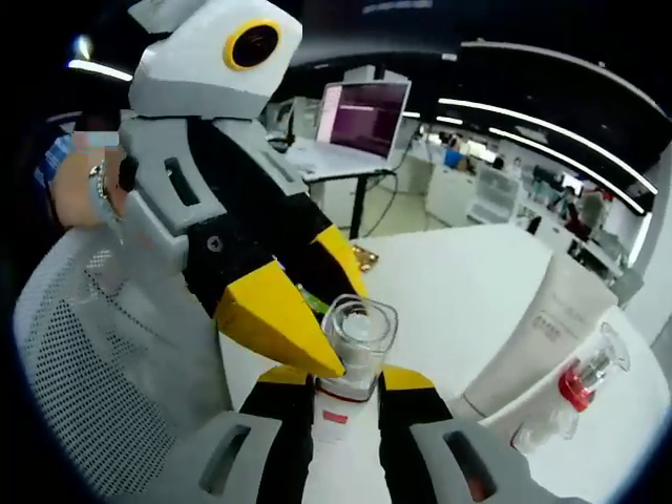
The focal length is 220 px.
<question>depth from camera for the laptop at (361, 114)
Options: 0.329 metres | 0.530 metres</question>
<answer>0.530 metres</answer>
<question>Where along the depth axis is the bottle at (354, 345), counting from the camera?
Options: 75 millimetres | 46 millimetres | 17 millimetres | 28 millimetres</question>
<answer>75 millimetres</answer>
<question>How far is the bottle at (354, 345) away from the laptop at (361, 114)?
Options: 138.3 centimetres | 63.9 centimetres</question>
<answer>63.9 centimetres</answer>
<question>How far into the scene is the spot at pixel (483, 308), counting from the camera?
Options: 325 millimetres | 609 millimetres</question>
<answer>325 millimetres</answer>
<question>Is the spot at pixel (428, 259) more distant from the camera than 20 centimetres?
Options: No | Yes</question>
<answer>Yes</answer>
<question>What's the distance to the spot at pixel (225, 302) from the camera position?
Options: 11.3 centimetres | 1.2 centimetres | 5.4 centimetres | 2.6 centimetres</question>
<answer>5.4 centimetres</answer>
